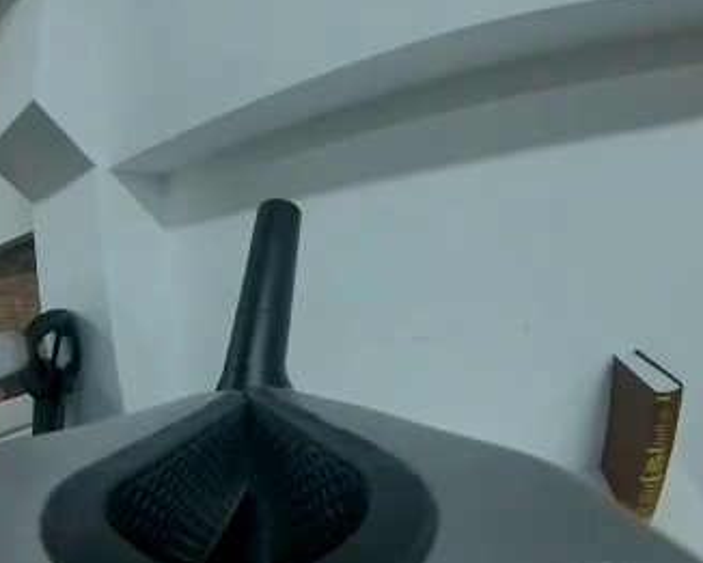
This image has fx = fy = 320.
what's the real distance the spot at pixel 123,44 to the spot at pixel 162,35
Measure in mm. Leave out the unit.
149
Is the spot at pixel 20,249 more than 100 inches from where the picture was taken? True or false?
false
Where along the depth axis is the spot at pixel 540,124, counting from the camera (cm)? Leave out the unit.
51.0
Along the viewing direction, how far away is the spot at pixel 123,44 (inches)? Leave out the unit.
20.2
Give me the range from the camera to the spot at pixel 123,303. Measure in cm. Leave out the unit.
60.9
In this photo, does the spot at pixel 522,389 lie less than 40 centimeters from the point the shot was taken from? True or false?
false
